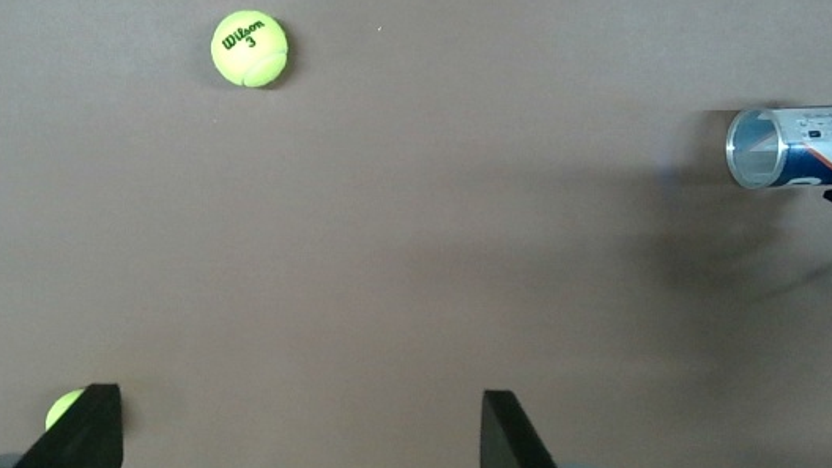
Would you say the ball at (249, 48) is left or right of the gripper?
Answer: left
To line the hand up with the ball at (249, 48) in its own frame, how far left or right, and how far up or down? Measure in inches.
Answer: 2.7 left, 6.1 up
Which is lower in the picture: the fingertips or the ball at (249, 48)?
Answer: the fingertips
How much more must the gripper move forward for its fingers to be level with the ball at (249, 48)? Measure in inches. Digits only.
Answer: 15.0
